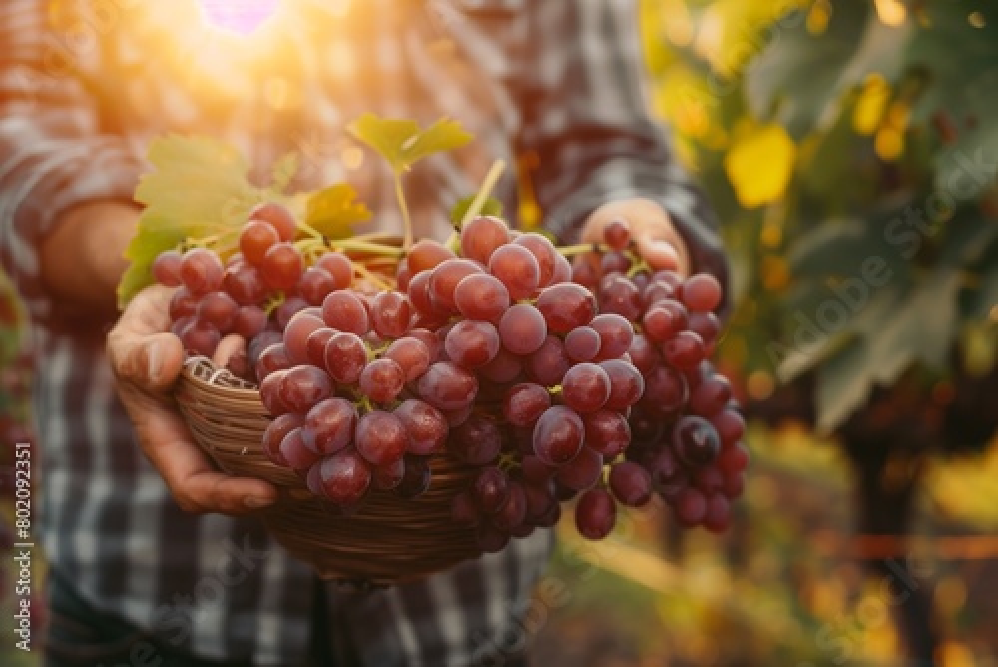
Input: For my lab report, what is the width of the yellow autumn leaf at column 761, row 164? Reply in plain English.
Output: I'd estimate 63 millimetres.
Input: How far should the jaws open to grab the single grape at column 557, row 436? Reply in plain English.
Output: The single grape at column 557, row 436: about 22 millimetres.
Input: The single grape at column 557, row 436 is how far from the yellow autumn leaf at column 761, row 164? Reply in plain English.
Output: I'd say 967 millimetres.
